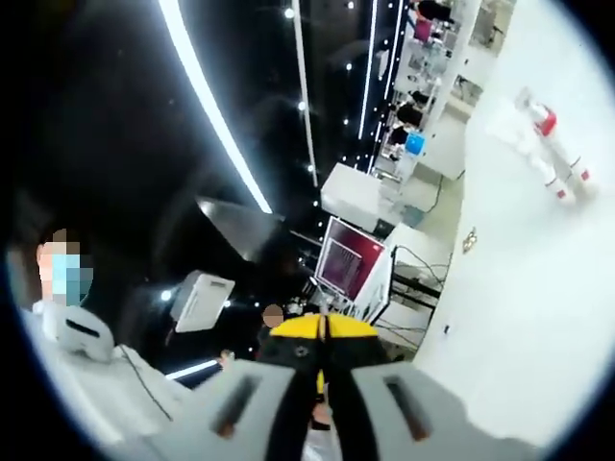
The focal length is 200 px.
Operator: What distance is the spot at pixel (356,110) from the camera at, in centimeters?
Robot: Maybe 464.6 centimeters.
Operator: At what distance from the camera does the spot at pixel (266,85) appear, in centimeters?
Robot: About 215.1 centimeters from the camera.
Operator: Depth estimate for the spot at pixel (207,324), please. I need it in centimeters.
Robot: Its depth is about 239.6 centimeters.
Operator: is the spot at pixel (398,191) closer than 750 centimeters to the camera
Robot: Yes.
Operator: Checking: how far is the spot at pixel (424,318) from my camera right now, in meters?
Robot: 1.527 meters, roughly.
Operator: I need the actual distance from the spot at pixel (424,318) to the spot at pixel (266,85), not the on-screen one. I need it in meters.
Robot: It's about 3.259 meters.
